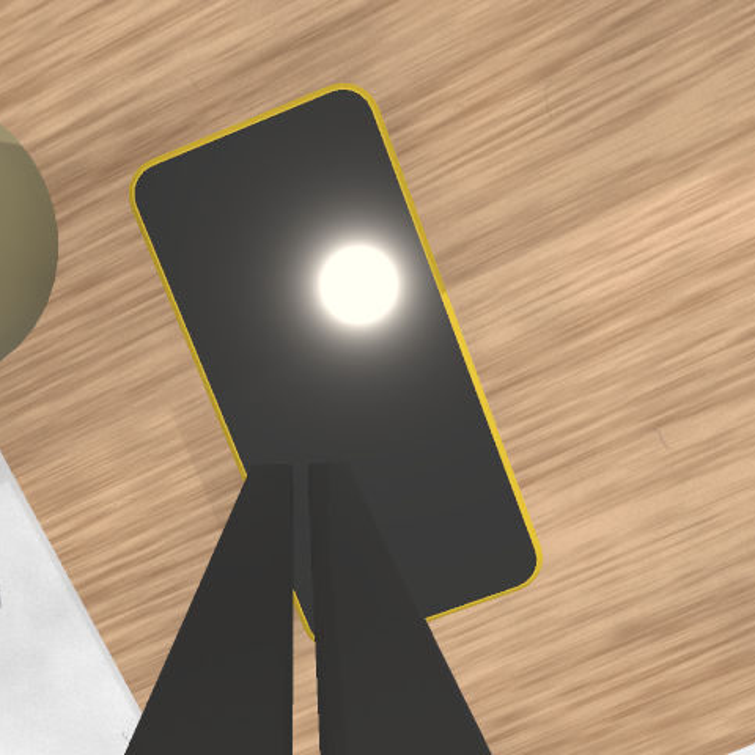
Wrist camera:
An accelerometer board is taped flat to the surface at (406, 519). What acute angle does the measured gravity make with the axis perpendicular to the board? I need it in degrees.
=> 0
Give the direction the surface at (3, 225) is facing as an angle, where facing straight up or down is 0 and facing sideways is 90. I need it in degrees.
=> 90
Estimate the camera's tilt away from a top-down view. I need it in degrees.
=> 8
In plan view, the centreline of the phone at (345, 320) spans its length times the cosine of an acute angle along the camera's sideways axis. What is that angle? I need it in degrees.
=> 69
